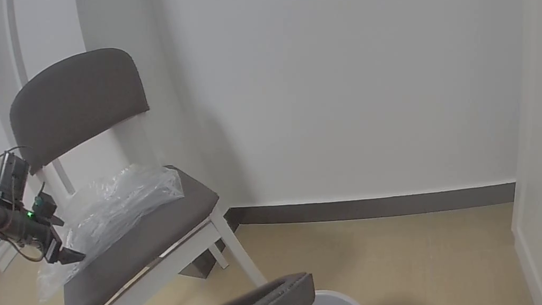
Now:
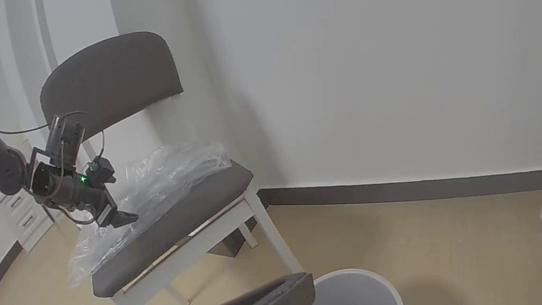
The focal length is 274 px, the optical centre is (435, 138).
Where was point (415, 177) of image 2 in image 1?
[385, 193]
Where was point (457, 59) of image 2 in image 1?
[424, 76]
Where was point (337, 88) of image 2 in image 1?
[304, 105]
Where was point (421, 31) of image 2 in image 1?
[387, 48]
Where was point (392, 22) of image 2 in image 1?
[359, 38]
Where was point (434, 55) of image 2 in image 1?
[401, 72]
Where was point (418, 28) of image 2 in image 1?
[384, 45]
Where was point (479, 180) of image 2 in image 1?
[449, 195]
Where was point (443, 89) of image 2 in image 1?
[410, 105]
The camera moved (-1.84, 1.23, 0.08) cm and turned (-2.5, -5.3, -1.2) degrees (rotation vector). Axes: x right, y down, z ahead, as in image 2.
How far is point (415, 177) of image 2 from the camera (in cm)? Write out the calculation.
In image 1: (385, 193)
Lens distortion: small
Without the rotation = (385, 193) rotated by (2.5, 5.3, 1.2) degrees = (410, 179)
Parallax in x = 410 - 415 = -5 px, too small to triangulate
Estimated depth: about 96.1 cm
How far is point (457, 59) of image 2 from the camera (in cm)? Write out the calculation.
In image 1: (424, 76)
Lens distortion: small
Without the rotation = (424, 76) rotated by (2.5, 5.3, 1.2) degrees = (451, 63)
Parallax in x = 451 - 457 = -6 px, too small to triangulate
Estimated depth: about 75.1 cm
